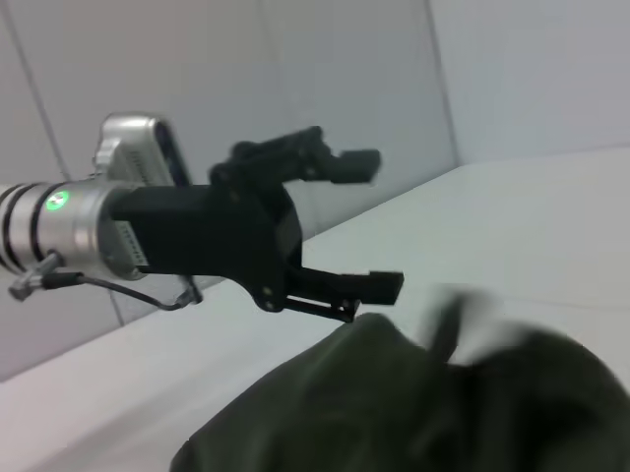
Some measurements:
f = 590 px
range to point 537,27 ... 40.4 inches
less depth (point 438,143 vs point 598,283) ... point 598,283
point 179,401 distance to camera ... 21.8 inches
